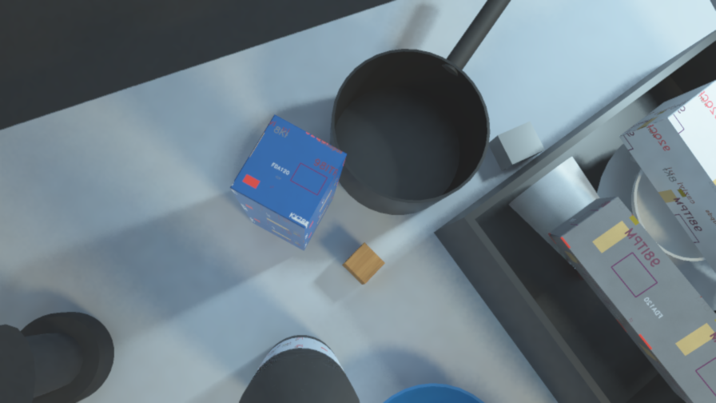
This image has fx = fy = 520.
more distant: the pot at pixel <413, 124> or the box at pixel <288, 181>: The pot
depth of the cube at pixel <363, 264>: 575 millimetres
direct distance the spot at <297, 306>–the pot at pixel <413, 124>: 261 millimetres
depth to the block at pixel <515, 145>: 618 millimetres
